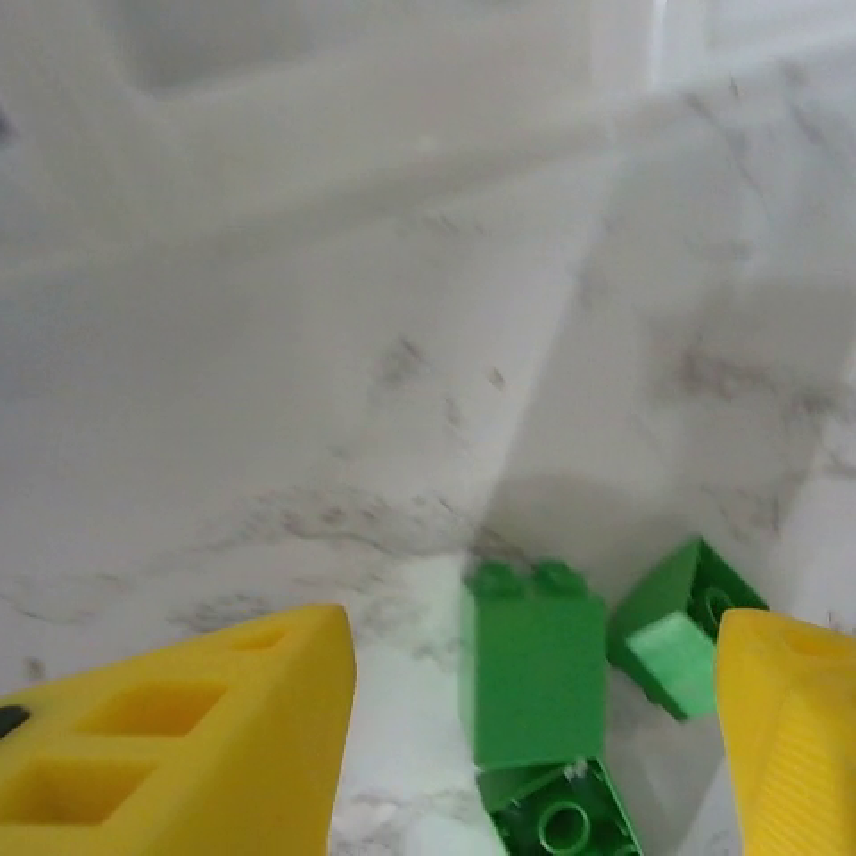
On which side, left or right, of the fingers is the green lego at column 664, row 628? The green lego at column 664, row 628? right.
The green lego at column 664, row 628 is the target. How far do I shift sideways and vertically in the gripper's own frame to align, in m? The in-plane displacement from the gripper axis to the green lego at column 664, row 628 amounts to 0.032 metres right and 0.058 metres down.
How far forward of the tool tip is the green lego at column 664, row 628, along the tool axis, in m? 0.059 metres or so.
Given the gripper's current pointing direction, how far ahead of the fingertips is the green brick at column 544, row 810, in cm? The green brick at column 544, row 810: 3.5 centimetres.
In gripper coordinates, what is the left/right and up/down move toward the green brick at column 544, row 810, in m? The gripper should go 0.002 metres right and 0.096 metres down.
